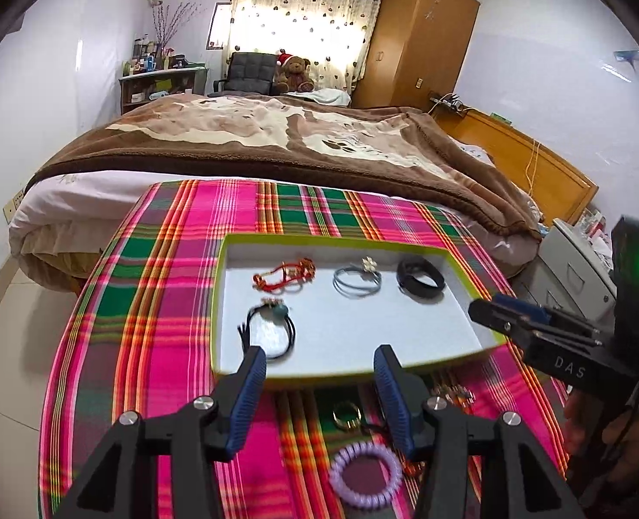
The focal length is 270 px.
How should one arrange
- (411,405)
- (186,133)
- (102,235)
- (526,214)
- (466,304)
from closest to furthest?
1. (411,405)
2. (466,304)
3. (102,235)
4. (186,133)
5. (526,214)

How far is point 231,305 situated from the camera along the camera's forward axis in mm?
226

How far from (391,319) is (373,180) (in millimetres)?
412

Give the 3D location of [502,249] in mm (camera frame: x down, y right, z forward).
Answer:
(-44, 591, 716)

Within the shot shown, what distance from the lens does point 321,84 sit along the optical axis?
2192 mm

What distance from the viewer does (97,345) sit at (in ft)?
0.511

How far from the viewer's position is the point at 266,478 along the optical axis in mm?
125

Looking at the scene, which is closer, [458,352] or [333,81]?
[458,352]

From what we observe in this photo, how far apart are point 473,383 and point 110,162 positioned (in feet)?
2.427

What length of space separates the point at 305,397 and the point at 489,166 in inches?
45.00

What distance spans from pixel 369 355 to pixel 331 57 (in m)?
2.756

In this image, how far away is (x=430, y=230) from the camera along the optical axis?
419 millimetres

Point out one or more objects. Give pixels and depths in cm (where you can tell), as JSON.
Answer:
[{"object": "tray", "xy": [353, 245], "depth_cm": 29.4}, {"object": "grey hair tie", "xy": [357, 279]}, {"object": "purple coil hair tie", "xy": [365, 470]}, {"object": "teal bead", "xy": [280, 311], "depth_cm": 22.0}, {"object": "gold ring", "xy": [346, 414]}, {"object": "red cord bracelet", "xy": [285, 275]}]

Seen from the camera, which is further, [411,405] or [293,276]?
[293,276]

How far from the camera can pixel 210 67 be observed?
1.867m

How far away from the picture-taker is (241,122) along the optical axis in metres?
0.882

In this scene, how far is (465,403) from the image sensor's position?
0.191 meters

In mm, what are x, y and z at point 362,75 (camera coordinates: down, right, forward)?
(-1793, 415, 2106)
